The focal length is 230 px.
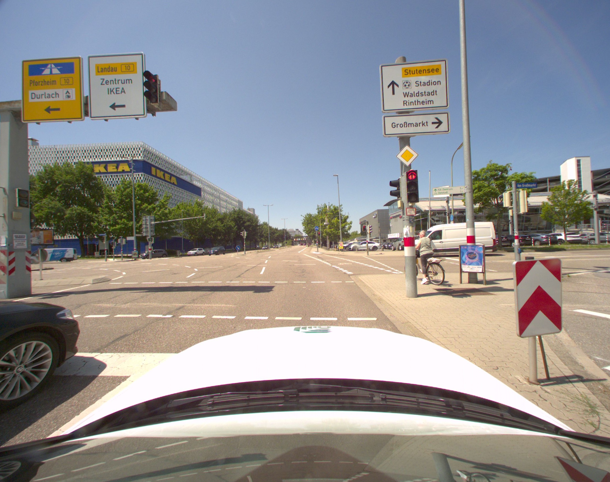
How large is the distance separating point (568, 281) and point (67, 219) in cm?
6224

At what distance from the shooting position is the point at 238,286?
305 inches

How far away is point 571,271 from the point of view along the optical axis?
9.13 metres

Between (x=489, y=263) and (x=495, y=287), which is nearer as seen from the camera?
(x=495, y=287)

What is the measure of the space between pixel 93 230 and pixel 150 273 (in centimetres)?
4430

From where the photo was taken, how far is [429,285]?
288 inches

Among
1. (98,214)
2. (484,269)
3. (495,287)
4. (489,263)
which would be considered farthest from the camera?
(98,214)

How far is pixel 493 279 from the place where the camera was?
8.00 m

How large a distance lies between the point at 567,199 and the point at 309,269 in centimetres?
3024

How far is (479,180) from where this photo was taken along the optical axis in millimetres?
22321

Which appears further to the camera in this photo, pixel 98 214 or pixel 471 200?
pixel 98 214

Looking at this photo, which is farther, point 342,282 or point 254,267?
point 254,267

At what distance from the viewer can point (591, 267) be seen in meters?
9.91

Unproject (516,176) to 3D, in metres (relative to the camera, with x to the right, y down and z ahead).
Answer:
(17.15, -5.19, 18.89)

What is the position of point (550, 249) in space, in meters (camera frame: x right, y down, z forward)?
(20.22, 0.81, 19.13)

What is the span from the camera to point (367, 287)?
7411 mm

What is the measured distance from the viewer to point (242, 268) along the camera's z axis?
13.5 meters

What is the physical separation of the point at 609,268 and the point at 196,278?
1740 centimetres

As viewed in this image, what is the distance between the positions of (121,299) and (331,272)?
7.78 m

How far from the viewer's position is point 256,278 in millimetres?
9371

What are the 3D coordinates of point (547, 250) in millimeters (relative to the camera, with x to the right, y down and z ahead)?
(19924, 880, 19066)

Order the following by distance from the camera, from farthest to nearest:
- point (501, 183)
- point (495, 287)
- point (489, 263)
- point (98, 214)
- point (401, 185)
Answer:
point (98, 214) > point (501, 183) > point (489, 263) > point (495, 287) > point (401, 185)

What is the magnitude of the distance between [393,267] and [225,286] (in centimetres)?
839
